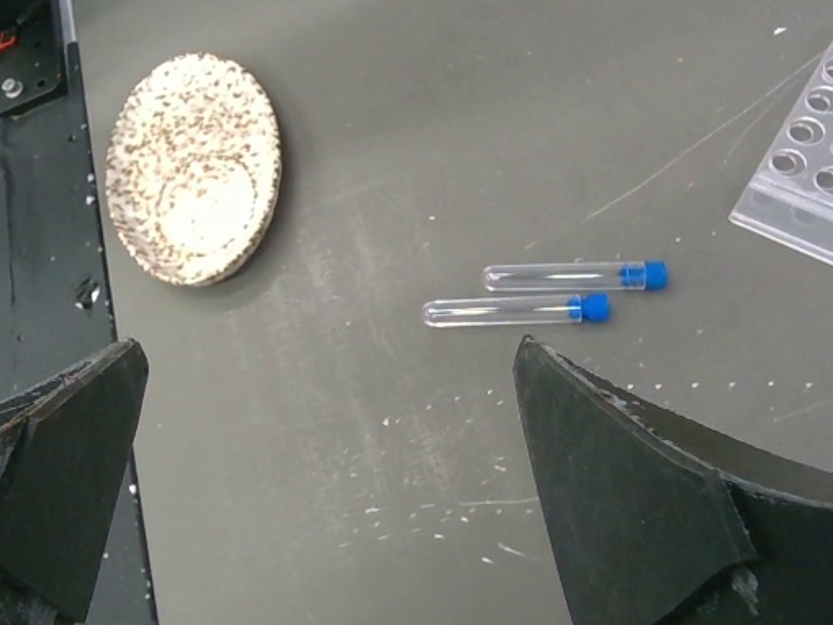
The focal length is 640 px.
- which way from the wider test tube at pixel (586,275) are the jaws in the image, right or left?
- Left
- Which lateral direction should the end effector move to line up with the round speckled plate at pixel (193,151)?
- Left
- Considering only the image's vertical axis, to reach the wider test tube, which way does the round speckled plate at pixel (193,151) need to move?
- Down
